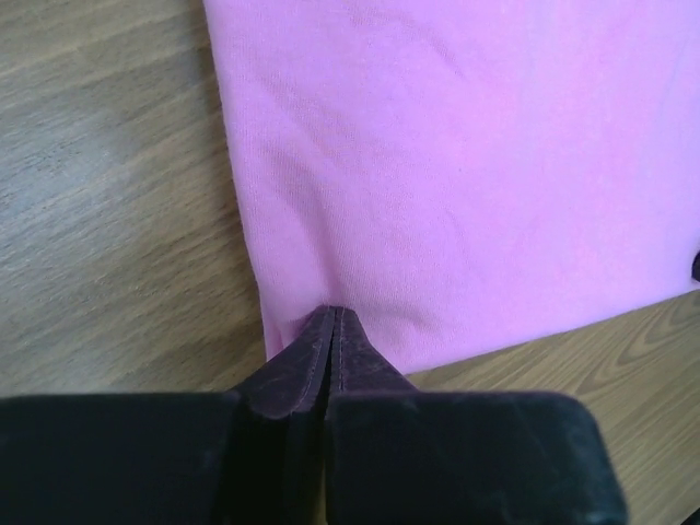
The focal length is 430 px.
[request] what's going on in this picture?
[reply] a dark gripper is at the corner of a pink cloth lying on a wood-grain surface.
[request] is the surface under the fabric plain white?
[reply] no, it's brown with a wood grain
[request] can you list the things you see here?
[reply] a pink cloth, a wood-grain surface, dark gripper fingers, and a bit of something black at the right edge
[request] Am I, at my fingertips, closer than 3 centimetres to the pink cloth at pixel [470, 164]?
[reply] No.
